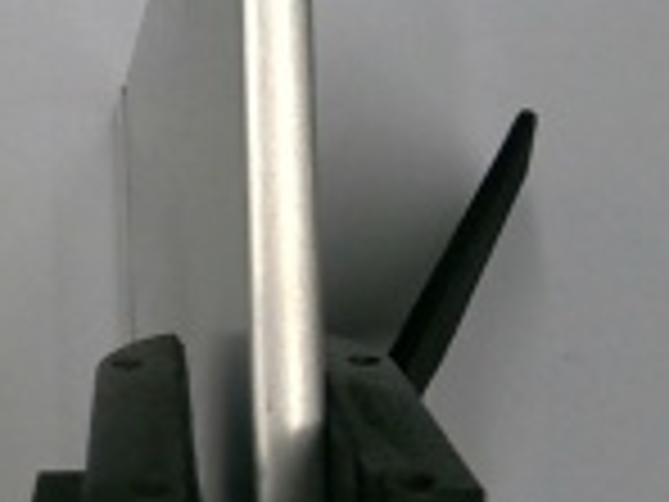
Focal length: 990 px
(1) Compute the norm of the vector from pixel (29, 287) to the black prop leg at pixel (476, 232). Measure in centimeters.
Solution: 10.5
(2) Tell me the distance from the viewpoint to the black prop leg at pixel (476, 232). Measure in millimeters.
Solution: 227
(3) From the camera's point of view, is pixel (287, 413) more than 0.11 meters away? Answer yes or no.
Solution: no
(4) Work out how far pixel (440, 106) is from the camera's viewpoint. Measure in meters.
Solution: 0.250
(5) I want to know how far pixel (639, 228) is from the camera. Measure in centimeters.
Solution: 25.6
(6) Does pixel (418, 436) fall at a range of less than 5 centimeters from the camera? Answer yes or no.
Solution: no
